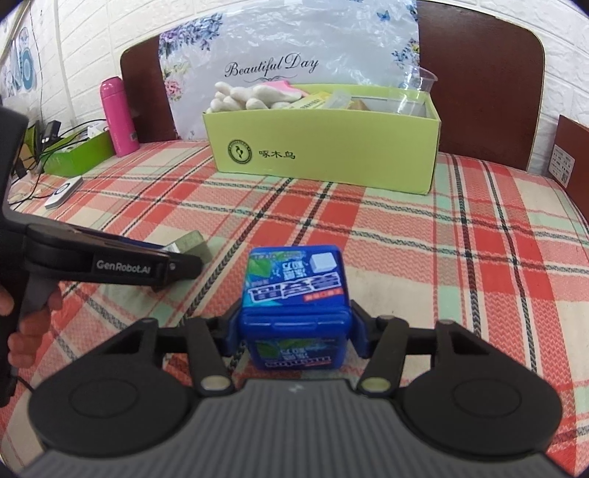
### Guess how far point (x=292, y=160) is from the lens. Round it.
31 centimeters

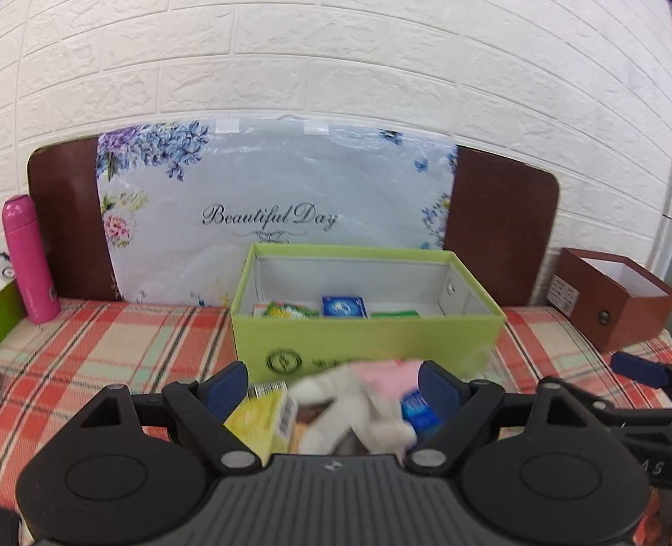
### Guess how far point (x=109, y=166) is from the lens. Round it.
34 centimeters

